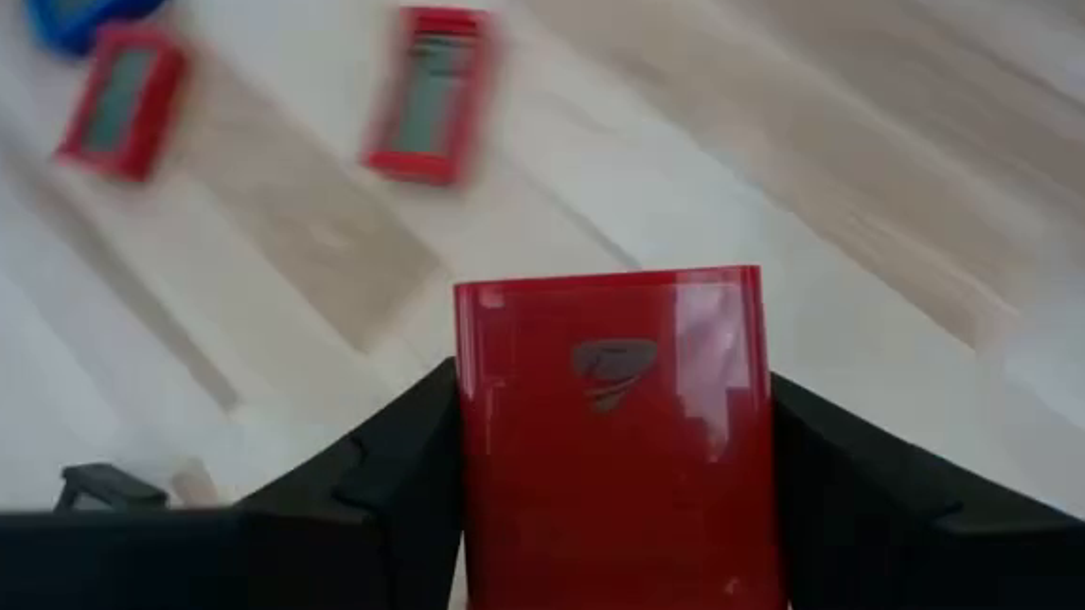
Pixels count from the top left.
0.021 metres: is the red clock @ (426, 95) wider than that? yes
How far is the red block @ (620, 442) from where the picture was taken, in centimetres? approximately 8.4 centimetres
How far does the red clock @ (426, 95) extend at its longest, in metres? approximately 0.066 metres
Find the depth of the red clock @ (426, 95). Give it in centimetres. approximately 22.4 centimetres
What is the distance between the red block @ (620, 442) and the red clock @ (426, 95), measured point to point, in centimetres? approximately 17.6 centimetres
